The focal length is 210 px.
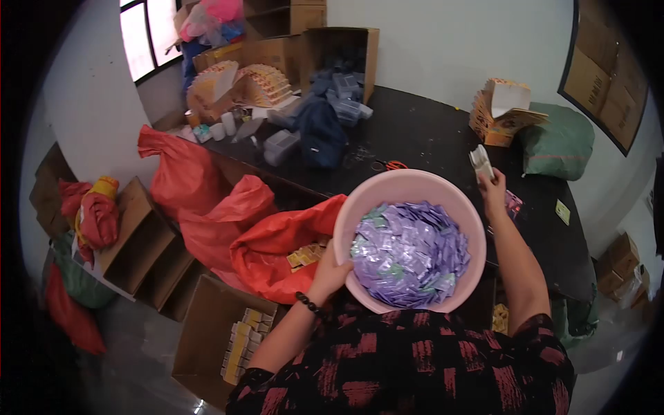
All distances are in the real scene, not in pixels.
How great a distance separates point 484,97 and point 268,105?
1.190 meters

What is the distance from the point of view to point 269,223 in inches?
24.57

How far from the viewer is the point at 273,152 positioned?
2.423ft

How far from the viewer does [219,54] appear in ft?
3.346

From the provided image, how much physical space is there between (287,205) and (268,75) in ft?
2.835

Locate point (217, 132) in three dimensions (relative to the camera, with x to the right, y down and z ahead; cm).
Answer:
(-66.2, -37.9, 90.1)

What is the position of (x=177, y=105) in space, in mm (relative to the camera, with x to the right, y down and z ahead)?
(-1916, -1151, 1626)

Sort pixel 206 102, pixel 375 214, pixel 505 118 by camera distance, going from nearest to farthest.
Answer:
pixel 375 214 < pixel 505 118 < pixel 206 102

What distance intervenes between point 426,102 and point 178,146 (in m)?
1.448

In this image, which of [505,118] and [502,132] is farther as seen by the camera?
[502,132]

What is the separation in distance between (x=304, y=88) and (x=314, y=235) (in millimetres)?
743

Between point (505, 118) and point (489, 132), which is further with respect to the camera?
point (489, 132)

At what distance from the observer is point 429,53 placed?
1296 millimetres

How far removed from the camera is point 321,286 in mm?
362

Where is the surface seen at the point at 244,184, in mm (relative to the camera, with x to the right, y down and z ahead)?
(-329, -71, 630)

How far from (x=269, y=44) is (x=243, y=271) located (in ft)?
4.319

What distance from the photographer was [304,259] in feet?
2.212

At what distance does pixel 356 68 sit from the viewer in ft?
3.241

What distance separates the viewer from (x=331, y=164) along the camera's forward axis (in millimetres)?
714

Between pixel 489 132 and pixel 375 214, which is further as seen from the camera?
pixel 489 132

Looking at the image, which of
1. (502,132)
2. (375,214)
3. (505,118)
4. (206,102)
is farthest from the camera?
(206,102)

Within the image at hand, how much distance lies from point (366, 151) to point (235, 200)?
0.515 meters

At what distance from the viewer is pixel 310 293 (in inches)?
14.19
